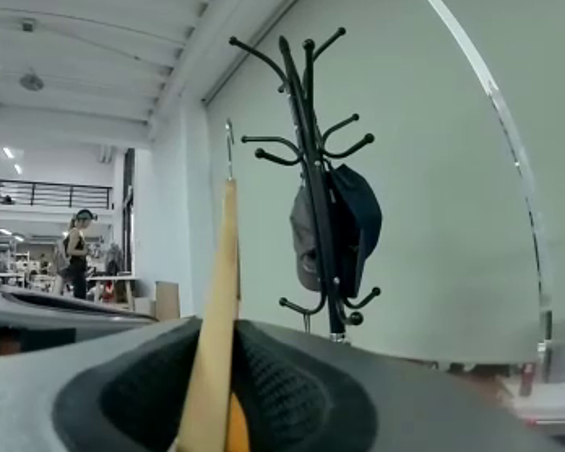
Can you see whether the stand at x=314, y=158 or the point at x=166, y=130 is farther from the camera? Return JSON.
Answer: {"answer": "point at x=166, y=130"}
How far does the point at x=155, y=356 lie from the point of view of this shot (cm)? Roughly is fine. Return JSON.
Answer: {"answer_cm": 7}
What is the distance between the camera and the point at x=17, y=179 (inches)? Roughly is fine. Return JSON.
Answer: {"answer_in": 112}
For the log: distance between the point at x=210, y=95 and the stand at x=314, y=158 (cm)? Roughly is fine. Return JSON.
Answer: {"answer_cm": 181}
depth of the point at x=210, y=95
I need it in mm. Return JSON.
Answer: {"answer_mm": 1886}
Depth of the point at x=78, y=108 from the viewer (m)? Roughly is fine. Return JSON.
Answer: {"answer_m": 1.87}
